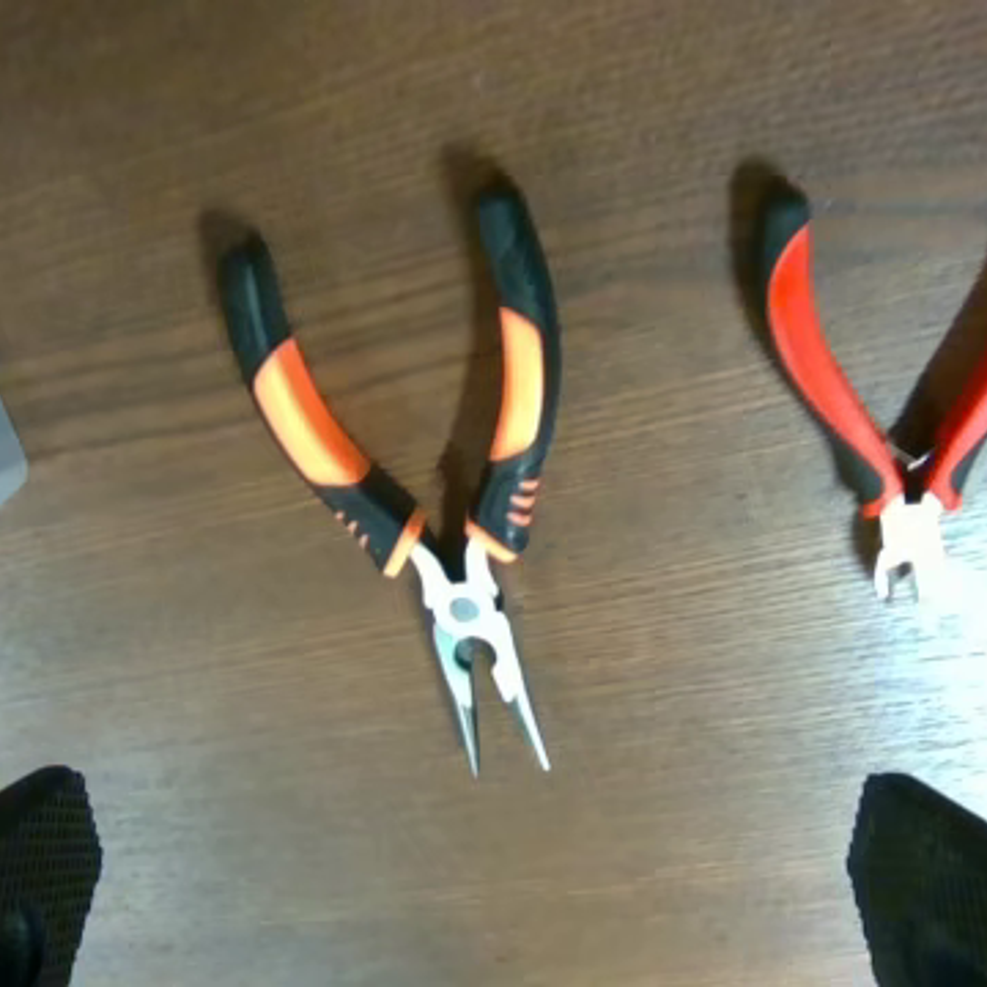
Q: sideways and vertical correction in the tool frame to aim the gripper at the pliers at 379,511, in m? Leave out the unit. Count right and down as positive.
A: -0.024, 0.028
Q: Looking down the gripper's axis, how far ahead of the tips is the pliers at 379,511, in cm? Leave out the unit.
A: 13.3
